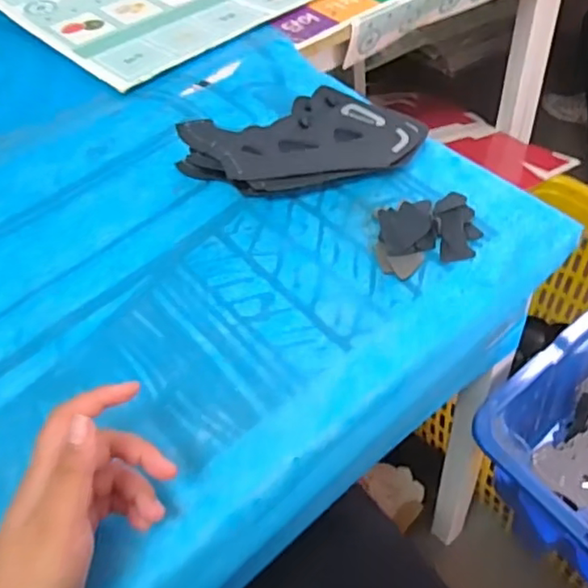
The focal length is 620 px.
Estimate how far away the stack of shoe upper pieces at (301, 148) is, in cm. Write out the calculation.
Edge pixels: (183, 174), (417, 120)
Actual size ≈ 22.9 cm
Size in pixels = √((417 − 183)² + (174 − 120)²) = 240 px
Depth = focal length × actual size ÷ size in pixels = 620 × 22.9 ÷ 240 = 59.2 cm
